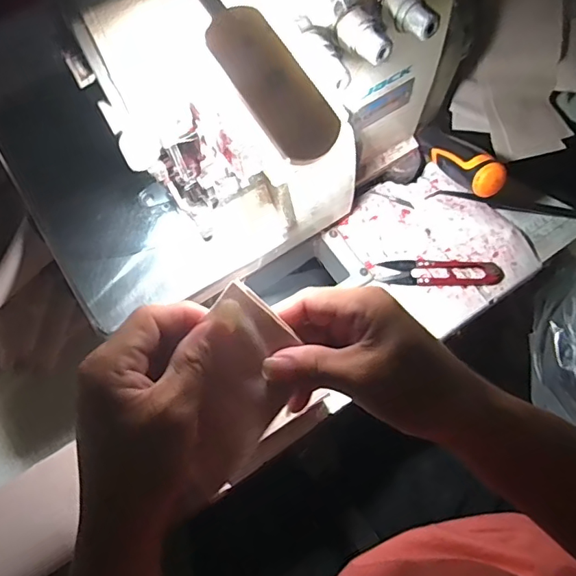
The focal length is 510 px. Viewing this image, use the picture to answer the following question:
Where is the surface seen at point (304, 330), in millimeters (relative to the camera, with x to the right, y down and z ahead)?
(9, 23, 274)

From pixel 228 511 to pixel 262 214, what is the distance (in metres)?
0.307

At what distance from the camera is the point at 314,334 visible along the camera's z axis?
0.893 feet

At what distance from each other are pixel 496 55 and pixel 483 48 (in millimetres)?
14

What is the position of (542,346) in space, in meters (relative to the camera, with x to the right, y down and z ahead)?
(0.231, 0.053, 0.459)

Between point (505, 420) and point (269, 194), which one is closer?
point (505, 420)

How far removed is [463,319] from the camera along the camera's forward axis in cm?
43.5

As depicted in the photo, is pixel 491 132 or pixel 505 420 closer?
pixel 505 420

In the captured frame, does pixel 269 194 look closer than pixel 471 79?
Yes

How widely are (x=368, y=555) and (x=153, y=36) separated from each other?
42.3 cm

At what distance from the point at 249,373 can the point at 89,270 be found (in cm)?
14.6

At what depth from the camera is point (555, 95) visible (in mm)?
495

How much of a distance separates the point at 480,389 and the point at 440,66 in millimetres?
274

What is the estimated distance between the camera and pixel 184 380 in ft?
0.748

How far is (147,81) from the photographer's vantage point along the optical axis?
0.262 meters

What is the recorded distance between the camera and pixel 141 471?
0.707ft

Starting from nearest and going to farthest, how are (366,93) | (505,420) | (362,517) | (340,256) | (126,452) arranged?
(126,452), (505,420), (366,93), (340,256), (362,517)

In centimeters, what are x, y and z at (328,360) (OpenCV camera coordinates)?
(2.0, 3.6, 25.3)

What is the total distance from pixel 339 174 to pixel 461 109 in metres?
0.179

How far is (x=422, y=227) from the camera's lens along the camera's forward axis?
45.9 cm

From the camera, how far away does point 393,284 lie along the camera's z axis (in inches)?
17.44

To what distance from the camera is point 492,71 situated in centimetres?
48.1

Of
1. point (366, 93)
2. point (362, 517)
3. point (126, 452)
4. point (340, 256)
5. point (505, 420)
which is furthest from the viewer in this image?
point (362, 517)
